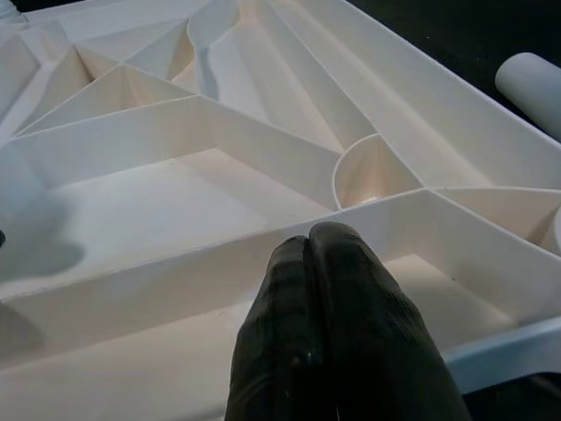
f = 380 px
**Question:** So how far away from us is point <136, 351> in this picture? Reply in plain English.
**Answer:** Approximately 116 mm.

**Question:** So how far away from us is point <228, 187> in this picture? Reply in plain English.
**Answer:** Approximately 154 mm.

**Question:** So how far away from us is point <413, 274> in this picture? Reply in plain English.
**Answer:** Approximately 121 mm.

**Question:** So how far away from us is point <340, 232> in this picture? Reply in plain English.
**Answer:** Approximately 82 mm.

**Question:** So how far away from us is point <477, 285> in this picture? Reply in plain English.
**Answer:** Approximately 113 mm.

